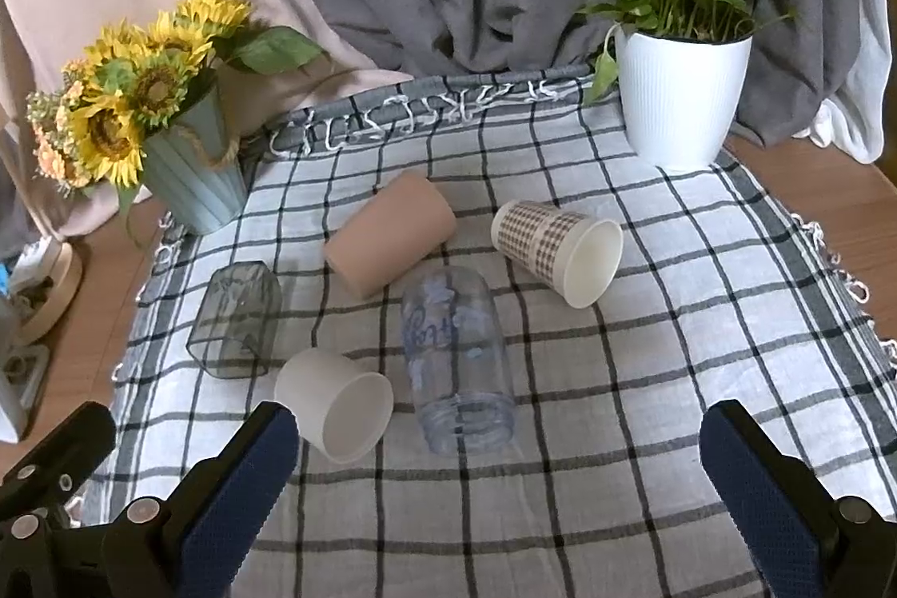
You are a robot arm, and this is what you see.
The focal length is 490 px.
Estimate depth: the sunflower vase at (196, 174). ~472 millimetres.
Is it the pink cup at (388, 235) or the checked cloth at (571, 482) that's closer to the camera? The checked cloth.
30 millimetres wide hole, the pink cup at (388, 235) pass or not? No.
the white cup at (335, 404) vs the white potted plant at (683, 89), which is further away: The white potted plant.
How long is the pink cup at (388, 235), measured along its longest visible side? ~113 millimetres.
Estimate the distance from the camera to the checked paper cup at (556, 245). ~367 millimetres.
